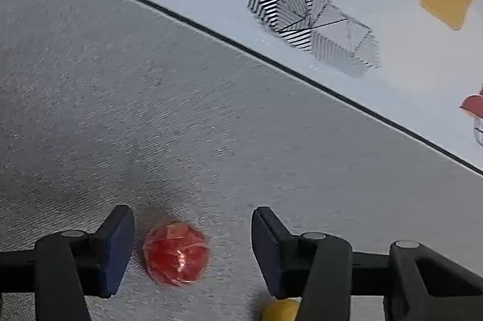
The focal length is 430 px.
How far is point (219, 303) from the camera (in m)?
0.208
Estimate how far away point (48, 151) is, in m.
0.208
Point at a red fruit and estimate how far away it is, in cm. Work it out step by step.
Pixel: (177, 253)
Edges: (145, 262), (208, 246)
Span in pixels = sqrt((208 - 145)^2 + (262 - 246)^2) = 65 px
True span: about 3.0 cm
Distance from the camera = focal length * true span / span in pixels = 430 * 3.0 / 65 = 19.8 cm
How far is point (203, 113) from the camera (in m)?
0.255
